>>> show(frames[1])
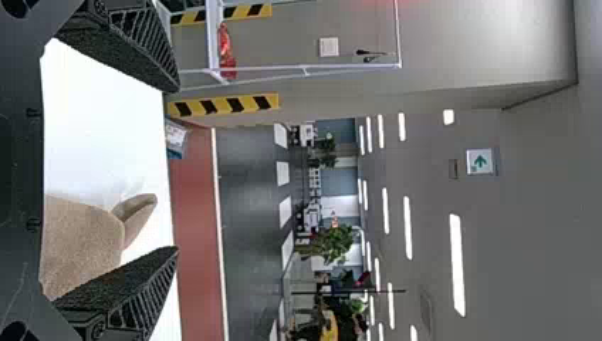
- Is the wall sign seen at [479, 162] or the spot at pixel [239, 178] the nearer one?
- the wall sign seen at [479, 162]
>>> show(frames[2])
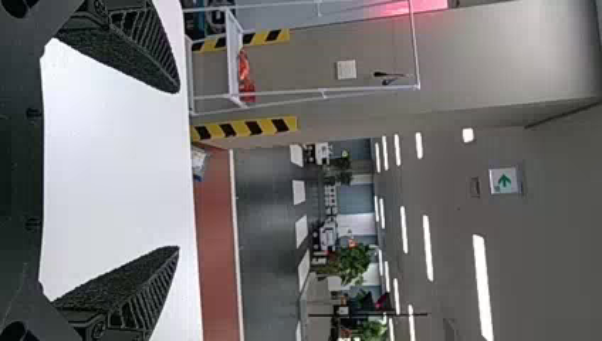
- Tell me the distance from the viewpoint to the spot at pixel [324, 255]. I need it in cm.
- 922 cm
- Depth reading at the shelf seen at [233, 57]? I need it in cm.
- 191 cm
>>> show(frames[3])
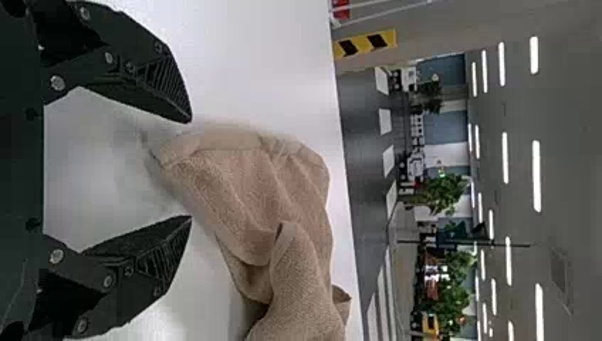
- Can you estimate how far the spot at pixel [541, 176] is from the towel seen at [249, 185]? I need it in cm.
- 641 cm
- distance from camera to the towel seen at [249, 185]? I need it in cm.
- 28 cm
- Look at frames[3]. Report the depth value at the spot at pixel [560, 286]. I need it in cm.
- 465 cm
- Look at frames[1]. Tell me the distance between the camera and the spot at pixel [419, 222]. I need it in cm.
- 552 cm
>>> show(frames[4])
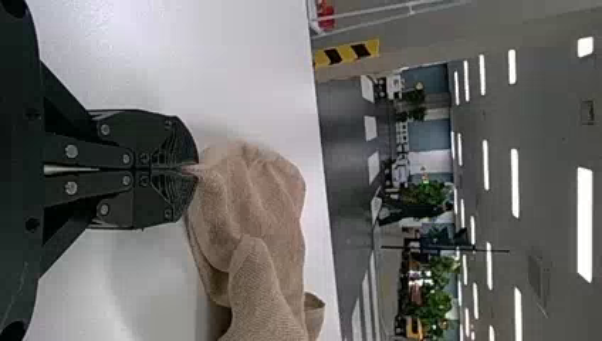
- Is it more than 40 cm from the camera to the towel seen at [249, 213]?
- nope
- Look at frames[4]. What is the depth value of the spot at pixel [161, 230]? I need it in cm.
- 24 cm
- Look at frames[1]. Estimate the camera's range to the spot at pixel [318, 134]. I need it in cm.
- 910 cm
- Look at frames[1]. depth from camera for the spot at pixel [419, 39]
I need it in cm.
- 199 cm
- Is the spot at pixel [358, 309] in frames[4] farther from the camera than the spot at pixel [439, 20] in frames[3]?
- yep
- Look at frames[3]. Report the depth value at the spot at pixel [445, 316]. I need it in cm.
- 959 cm
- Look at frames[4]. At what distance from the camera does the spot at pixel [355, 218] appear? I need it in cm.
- 509 cm
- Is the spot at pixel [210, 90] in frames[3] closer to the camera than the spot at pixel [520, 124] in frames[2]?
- yep
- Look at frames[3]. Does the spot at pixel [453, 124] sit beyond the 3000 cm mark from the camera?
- nope
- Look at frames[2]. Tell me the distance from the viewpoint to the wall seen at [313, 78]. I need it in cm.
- 210 cm
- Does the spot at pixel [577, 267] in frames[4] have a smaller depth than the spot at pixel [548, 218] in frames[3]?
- yep
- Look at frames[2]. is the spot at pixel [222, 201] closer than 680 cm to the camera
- yep
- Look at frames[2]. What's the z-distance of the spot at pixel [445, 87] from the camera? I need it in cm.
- 196 cm
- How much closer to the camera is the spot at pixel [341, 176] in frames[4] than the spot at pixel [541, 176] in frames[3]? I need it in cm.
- 81 cm
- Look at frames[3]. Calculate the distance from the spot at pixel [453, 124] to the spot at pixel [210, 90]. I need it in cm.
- 1308 cm
